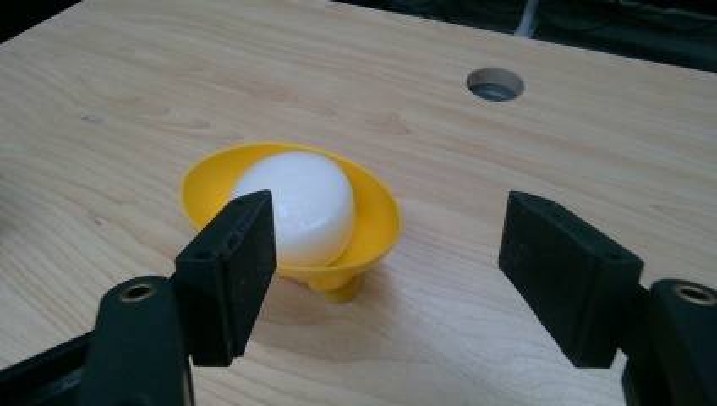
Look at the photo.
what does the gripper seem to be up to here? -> it seems to be moving in to pick up the rounded white thing or the yellow dish it's sitting in.
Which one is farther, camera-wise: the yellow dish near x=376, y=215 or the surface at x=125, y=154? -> The surface at x=125, y=154 is farther.
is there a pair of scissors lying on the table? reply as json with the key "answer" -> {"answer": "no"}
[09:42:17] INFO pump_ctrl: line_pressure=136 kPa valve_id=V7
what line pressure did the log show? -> the log showed a line pressure of 136 kPa.
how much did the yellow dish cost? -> can't tell from a photo
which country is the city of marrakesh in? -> marrakesh is in morocco.
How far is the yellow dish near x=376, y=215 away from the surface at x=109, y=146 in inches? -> 10.2 inches
